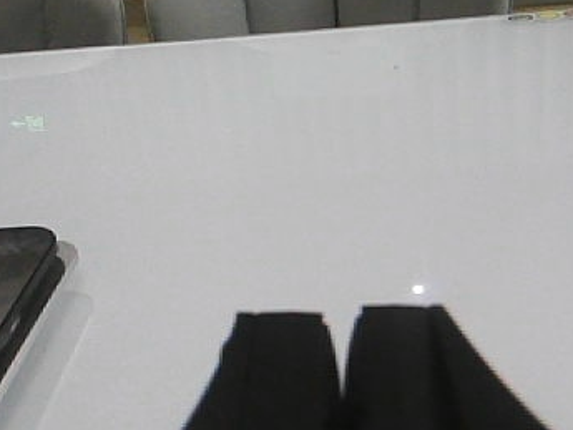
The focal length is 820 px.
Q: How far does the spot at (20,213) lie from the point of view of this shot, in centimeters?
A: 58.1 cm.
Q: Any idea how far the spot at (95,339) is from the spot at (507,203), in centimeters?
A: 26.4 cm.
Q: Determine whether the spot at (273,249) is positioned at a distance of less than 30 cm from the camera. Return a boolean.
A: False
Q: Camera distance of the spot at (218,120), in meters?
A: 0.689 m.
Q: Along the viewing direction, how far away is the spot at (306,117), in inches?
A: 26.7 in.
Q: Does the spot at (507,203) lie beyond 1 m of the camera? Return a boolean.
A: False
